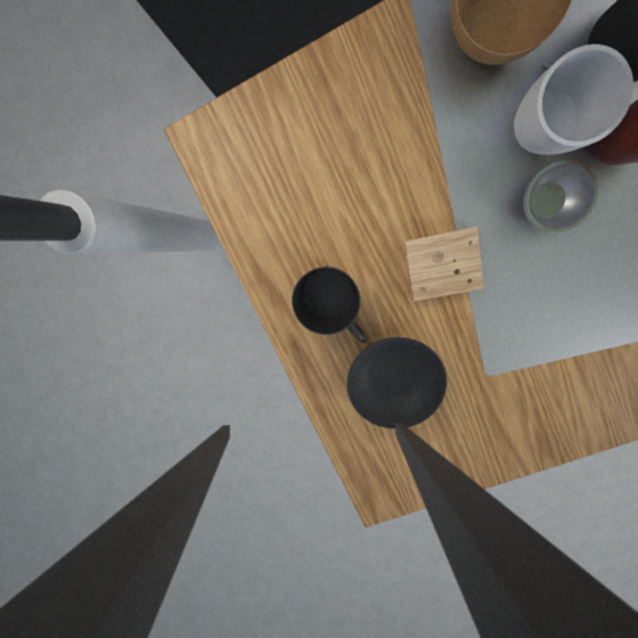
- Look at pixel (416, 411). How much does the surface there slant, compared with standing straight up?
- 35 degrees
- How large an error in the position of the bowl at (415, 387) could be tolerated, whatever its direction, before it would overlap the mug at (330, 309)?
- 9 mm
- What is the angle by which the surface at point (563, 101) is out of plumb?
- 90 degrees
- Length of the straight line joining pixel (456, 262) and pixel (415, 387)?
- 197 mm
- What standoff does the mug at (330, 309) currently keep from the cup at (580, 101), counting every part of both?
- 265 mm
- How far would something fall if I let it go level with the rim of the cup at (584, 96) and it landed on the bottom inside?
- 64 mm
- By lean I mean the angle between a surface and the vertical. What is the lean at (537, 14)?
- 42 degrees
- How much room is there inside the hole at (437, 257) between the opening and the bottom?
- 4 mm
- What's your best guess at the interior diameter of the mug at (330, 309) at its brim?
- 84 mm
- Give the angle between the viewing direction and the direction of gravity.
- 13 degrees
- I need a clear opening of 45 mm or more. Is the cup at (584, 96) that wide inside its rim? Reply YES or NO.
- YES
